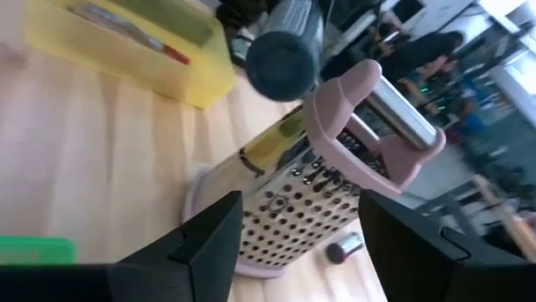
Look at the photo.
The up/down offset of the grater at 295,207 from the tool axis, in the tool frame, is 81 mm down.
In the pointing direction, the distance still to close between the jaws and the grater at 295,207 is 135 mm.
